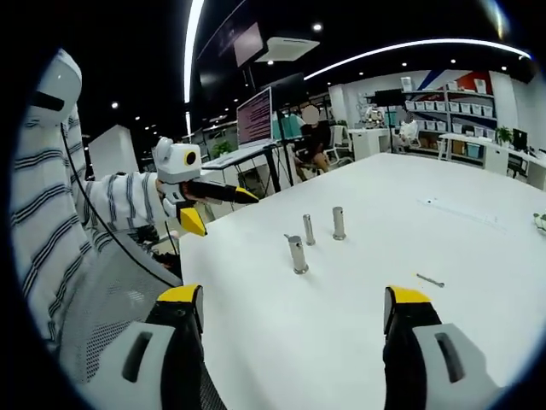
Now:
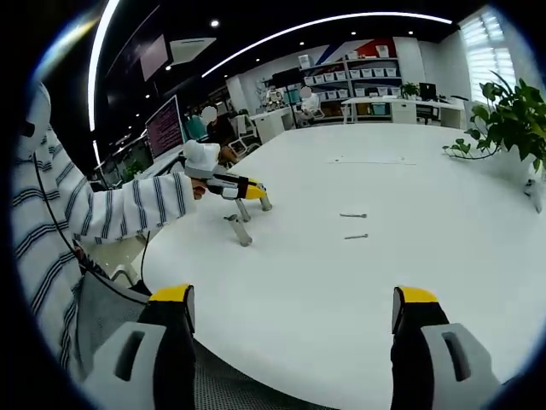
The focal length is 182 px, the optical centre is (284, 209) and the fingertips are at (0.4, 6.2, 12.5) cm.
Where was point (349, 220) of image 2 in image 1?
[424, 284]
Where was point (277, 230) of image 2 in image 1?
[341, 265]
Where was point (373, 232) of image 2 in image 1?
[445, 304]
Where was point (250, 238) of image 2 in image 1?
[306, 266]
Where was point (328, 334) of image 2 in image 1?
out of view
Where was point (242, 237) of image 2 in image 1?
[298, 263]
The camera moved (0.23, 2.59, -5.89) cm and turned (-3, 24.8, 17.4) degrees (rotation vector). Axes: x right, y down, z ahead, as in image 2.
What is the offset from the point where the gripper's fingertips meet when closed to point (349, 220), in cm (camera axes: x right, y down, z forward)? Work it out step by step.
In image 1: (424, 284)
Lens distortion: too large to triangulate
Depth ≈ 32.2 cm
Right of the camera ≈ 12.1 cm
Down from the camera ≈ 2.1 cm
From the fingertips = (right, down, depth) − fingertips = (12.1, 2.1, 32.2) − (0.4, 6.2, 12.5) = (11.7, -4.1, 19.7) cm
Between the fingers? no
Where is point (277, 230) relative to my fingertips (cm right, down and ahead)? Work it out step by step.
In image 1: (341, 265)
Lens distortion: too large to triangulate
Depth ≈ 35.8 cm
Right of the camera = (x − centre x) × depth ÷ focal length = (277 − 284) × 35.8 ÷ 182 = -1.4 cm
Down from the camera = (y − centre y) × depth ÷ focal length = (230 − 209) × 35.8 ÷ 182 = 4.1 cm
From the fingertips = (right, down, depth) − fingertips = (-1.4, 4.1, 35.8) − (0.4, 6.2, 12.5) = (-1.8, -2.1, 23.3) cm
Between the fingers? no
